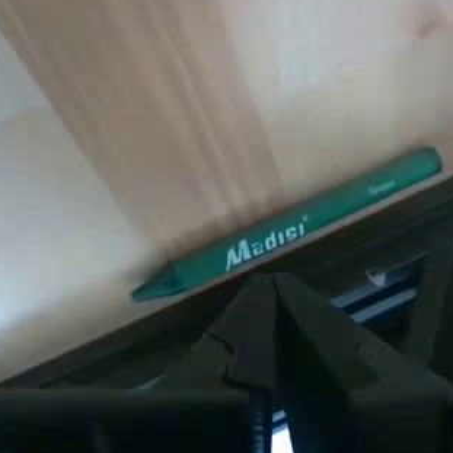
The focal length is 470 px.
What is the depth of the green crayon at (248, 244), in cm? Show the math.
Real size ≈ 9.2 cm
Endpoints: (132, 300), (437, 154)
Apparent size = √((437 − 132)² + (300 − 154)²) = 338 px
Distance from the camera = focal length × real size / apparent size = 470 × 9.2 / 338 = 12.8 cm
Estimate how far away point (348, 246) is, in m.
0.132
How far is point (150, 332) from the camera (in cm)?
13.7
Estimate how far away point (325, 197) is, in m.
0.127
